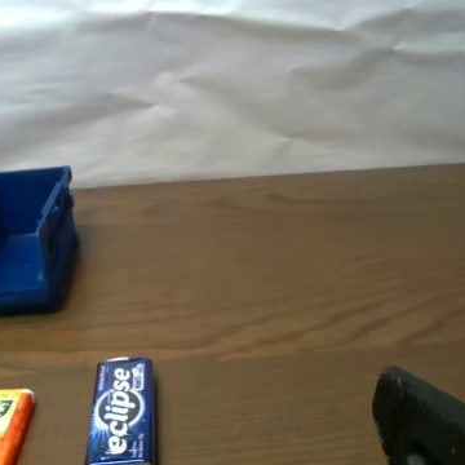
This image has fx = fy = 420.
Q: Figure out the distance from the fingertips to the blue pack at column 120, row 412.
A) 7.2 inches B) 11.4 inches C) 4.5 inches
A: A)
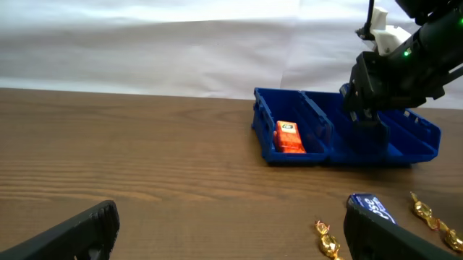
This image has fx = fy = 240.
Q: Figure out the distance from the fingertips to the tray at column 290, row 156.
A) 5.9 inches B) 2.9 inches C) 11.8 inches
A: C)
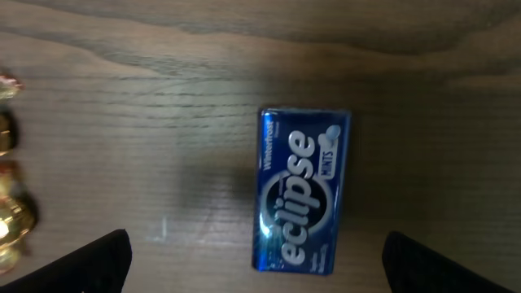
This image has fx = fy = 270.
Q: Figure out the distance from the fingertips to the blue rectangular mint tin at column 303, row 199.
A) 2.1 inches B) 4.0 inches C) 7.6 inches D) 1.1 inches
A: D)
